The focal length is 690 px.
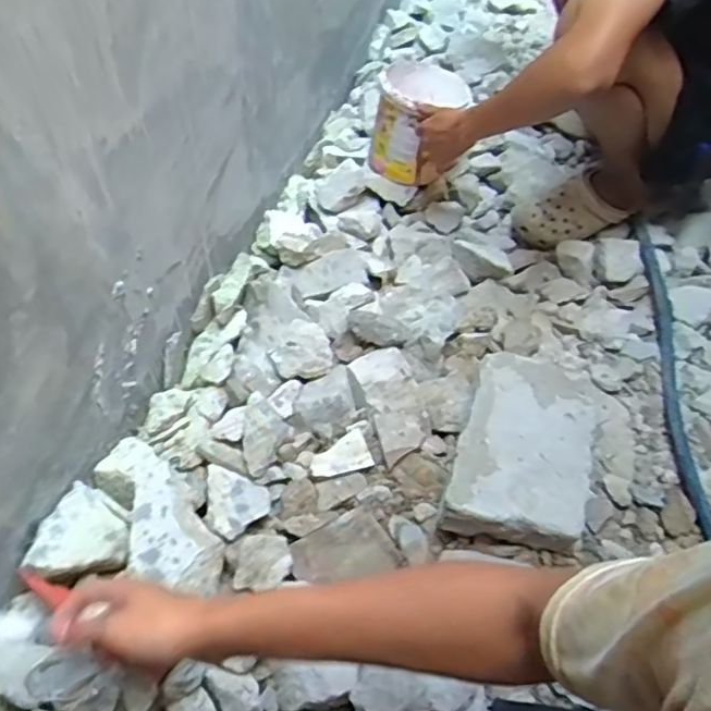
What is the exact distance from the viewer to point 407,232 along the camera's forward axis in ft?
4.116

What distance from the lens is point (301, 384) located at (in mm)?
993

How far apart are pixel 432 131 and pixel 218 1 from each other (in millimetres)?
395

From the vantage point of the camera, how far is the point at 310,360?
1023 mm

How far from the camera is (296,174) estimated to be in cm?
130.8

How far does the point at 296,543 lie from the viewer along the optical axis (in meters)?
0.825

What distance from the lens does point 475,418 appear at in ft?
2.824

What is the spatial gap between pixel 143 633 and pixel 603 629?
0.347 m

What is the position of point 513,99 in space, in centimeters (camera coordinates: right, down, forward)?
(22.4, -36.3, 97.8)

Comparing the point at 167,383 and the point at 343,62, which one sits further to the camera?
the point at 343,62

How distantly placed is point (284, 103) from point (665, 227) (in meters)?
0.723

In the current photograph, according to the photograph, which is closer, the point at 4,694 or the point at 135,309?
the point at 4,694

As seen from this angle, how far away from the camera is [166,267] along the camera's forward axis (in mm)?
923

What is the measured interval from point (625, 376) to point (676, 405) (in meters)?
0.080

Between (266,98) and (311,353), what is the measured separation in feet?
1.439

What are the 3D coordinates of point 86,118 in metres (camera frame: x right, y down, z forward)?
(-0.275, -0.243, 0.705)

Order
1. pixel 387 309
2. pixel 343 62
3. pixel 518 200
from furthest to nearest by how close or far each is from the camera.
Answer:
pixel 343 62 → pixel 518 200 → pixel 387 309

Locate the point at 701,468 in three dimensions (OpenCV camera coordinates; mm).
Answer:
(452, 148, 900)

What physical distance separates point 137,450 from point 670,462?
709 millimetres

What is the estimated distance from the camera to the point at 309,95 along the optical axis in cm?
131.5

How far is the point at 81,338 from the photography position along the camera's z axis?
0.773m

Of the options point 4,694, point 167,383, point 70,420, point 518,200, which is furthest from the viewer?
point 518,200

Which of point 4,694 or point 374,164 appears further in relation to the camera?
point 374,164
